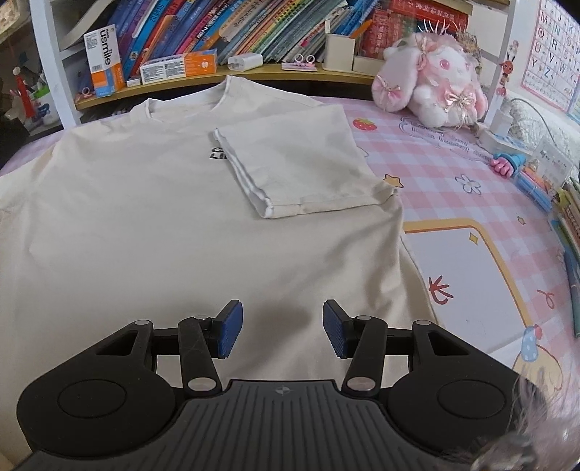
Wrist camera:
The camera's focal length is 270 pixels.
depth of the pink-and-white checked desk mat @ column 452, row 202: 268 millimetres.
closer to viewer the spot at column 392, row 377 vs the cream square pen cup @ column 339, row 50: The spot at column 392, row 377.
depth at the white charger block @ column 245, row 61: 406 millimetres.
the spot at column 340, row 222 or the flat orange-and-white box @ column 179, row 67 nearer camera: The spot at column 340, row 222.
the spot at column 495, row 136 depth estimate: 349 millimetres.
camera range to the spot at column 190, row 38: 394 millimetres.
